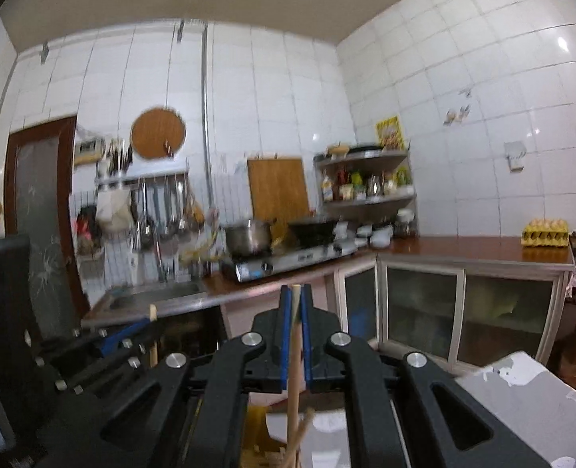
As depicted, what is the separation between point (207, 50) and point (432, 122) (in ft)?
5.73

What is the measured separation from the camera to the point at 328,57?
77.44 inches

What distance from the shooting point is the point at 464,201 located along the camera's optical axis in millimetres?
1317

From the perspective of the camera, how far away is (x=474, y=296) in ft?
2.87

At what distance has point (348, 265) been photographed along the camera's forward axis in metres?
1.28

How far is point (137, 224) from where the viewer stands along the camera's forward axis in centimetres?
101.9

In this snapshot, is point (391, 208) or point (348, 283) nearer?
point (348, 283)

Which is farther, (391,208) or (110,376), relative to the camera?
(391,208)

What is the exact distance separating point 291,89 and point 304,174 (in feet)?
2.43

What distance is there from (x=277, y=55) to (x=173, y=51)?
884mm

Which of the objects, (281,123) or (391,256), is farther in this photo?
(281,123)

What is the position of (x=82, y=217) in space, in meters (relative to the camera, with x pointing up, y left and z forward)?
(0.085, 1.191, 1.051)

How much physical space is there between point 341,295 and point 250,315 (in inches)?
19.42

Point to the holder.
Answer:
(257, 444)

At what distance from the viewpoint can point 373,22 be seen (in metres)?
1.51

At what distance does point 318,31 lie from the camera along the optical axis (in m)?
1.74

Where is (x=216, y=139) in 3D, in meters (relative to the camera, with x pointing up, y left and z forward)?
(0.623, 0.477, 1.496)

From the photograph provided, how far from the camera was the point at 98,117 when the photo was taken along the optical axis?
43.15 inches
